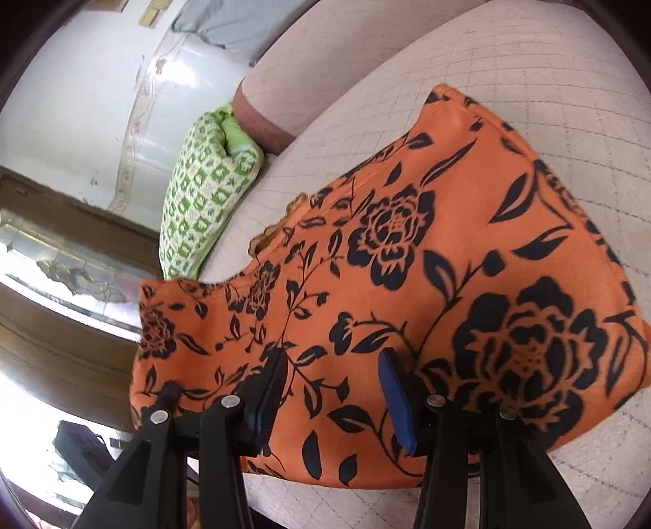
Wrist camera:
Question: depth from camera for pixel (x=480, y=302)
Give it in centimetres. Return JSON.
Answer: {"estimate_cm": 9.1}

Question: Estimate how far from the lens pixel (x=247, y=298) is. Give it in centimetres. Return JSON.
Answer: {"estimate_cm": 30.4}

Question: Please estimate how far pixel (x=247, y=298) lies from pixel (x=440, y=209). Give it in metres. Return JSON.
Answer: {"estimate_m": 0.250}

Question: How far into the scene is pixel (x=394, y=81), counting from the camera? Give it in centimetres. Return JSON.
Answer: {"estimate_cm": 27.5}

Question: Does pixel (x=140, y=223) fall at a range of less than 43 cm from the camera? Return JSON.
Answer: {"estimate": false}

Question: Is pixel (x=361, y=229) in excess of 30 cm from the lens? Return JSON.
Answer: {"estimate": false}

